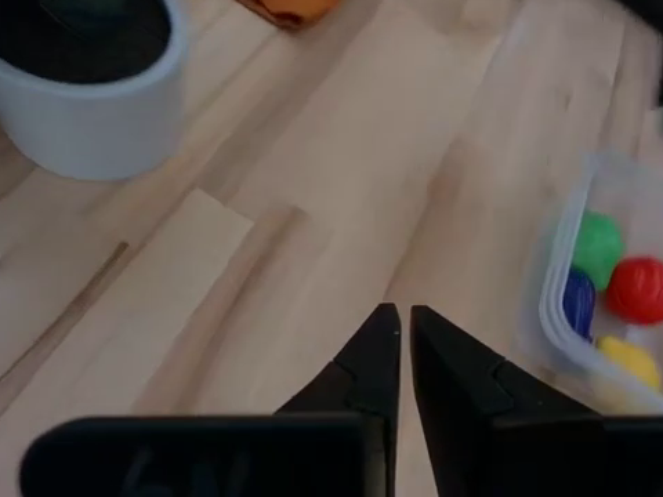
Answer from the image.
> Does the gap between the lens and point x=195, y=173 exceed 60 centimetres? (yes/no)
No.
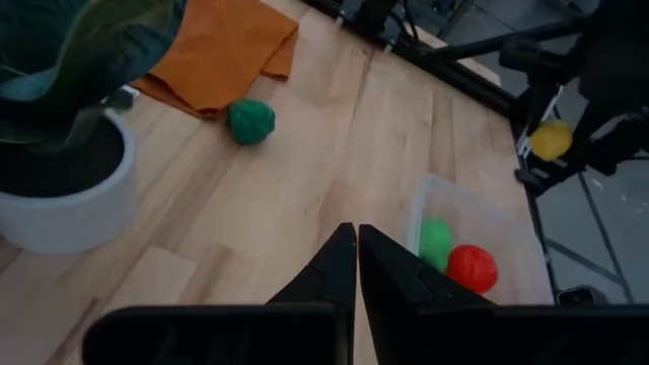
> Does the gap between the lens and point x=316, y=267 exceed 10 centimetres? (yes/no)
No.
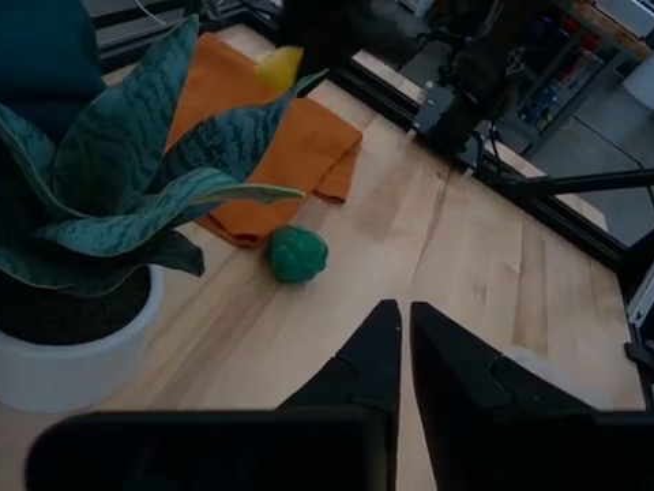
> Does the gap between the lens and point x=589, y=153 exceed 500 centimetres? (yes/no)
No.
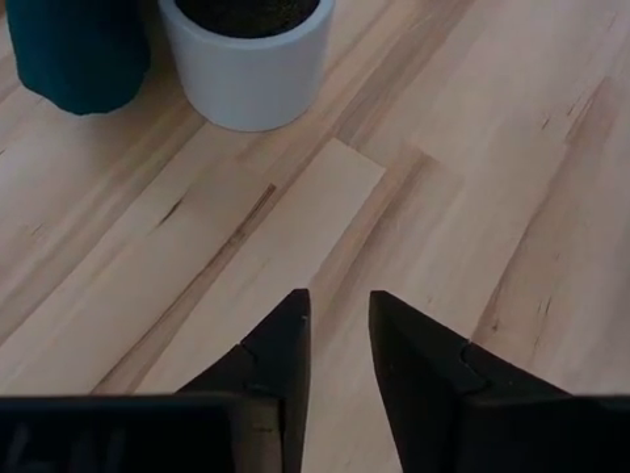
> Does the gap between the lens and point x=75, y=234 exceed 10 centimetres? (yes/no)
Yes.
